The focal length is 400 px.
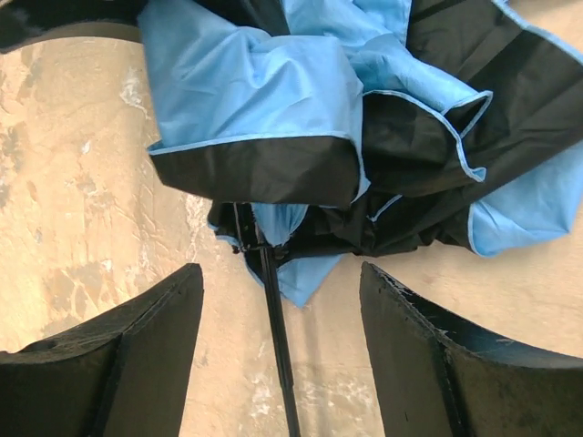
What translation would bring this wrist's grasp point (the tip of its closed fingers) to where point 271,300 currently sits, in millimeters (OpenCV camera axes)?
(-6, 17, 67)

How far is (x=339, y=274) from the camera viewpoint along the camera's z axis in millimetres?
226

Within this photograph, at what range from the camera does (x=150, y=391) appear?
0.09 meters

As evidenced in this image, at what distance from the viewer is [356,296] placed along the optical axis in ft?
0.74

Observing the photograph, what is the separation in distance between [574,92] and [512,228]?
0.06m

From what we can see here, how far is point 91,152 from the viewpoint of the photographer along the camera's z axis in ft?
0.82

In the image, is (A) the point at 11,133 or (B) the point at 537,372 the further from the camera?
(A) the point at 11,133

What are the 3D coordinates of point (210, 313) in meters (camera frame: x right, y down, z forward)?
(-0.049, 0.058, 0.241)

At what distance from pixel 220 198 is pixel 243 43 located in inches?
2.08

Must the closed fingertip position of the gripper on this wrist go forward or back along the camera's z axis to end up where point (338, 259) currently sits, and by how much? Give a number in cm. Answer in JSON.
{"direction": "forward", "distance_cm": 7.0}

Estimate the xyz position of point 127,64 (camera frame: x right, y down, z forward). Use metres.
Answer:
(-0.100, -0.095, 0.241)

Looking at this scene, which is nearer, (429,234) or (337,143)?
(337,143)

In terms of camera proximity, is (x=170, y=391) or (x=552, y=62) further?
(x=552, y=62)

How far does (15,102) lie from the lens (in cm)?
25.6

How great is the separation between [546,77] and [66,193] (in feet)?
0.87

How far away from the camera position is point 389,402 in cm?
10.1

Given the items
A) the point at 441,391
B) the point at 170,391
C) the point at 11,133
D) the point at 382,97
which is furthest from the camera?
the point at 11,133

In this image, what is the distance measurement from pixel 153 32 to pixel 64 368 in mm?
128

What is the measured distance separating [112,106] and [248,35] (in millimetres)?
148

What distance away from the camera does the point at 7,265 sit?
0.26 metres

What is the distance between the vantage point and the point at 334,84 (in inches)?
5.20

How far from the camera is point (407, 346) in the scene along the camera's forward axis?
0.290 ft

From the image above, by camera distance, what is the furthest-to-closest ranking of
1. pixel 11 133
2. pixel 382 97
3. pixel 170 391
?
pixel 11 133
pixel 382 97
pixel 170 391

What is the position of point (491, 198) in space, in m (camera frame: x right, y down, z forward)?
(0.086, -0.009, 0.171)

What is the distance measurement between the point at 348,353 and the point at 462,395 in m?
0.17

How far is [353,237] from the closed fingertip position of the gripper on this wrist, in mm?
53

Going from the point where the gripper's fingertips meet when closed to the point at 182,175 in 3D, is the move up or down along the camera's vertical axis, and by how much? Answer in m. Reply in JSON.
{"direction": "up", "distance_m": 0.045}
